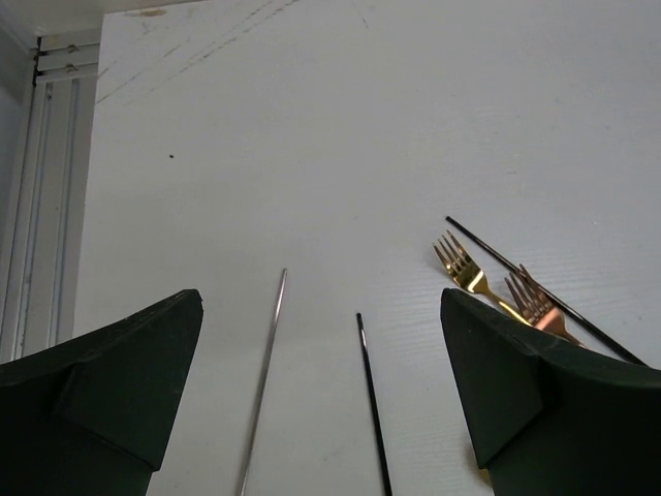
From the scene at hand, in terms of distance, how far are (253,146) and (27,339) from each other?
0.267m

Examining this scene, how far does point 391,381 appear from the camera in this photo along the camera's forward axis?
0.312 meters

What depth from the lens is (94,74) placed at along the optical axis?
17.77 inches

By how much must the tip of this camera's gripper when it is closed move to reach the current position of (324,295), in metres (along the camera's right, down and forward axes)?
(-0.001, 0.018, 0.188)

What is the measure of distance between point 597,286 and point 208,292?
0.324 metres

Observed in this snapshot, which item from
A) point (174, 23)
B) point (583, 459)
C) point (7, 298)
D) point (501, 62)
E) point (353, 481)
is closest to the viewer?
point (583, 459)

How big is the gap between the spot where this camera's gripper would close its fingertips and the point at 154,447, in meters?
0.069

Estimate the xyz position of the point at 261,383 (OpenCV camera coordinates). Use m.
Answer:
(-0.056, 0.102, 0.315)

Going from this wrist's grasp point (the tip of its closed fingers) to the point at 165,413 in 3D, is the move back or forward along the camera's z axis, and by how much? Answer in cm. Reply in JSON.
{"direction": "back", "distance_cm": 2.9}

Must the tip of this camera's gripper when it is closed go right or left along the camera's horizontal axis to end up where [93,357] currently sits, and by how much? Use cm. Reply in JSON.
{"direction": "left", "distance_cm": 4.5}

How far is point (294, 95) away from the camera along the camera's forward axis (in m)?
0.408

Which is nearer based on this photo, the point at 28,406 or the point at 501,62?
the point at 28,406

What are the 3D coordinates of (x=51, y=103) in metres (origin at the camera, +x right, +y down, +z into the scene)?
(-0.312, -0.166, 0.441)

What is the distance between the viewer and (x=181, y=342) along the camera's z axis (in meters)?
0.132

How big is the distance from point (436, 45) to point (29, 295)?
469 millimetres

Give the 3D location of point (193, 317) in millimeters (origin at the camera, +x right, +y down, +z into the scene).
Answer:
(-50, 23, 145)

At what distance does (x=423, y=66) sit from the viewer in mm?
414

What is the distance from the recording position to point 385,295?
33.5 cm

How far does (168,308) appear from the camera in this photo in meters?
0.124

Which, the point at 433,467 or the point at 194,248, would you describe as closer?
the point at 433,467

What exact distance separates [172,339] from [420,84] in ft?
1.216

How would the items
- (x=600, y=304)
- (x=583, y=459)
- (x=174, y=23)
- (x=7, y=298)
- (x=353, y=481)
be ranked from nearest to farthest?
(x=583, y=459) → (x=353, y=481) → (x=600, y=304) → (x=7, y=298) → (x=174, y=23)

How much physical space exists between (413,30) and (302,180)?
0.215 metres

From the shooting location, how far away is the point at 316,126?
0.394 m

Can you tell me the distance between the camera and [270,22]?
443mm

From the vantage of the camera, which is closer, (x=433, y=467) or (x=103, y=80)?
(x=433, y=467)

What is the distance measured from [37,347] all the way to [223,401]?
18.2 cm
